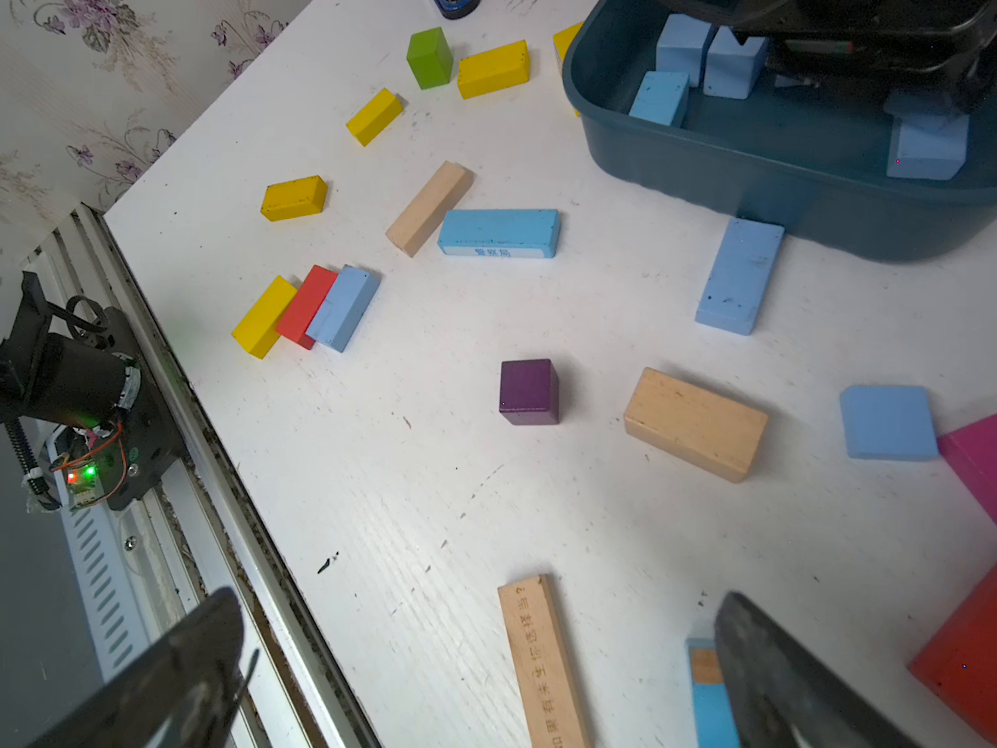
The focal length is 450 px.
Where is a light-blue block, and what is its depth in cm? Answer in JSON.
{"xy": [750, 244], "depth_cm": 25.7}
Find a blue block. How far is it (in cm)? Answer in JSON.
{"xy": [887, 419], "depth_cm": 20.8}
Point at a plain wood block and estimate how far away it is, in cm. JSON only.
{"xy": [546, 683], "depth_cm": 21.4}
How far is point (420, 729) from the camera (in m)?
0.238
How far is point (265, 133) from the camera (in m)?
0.482
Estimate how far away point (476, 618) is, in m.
0.248
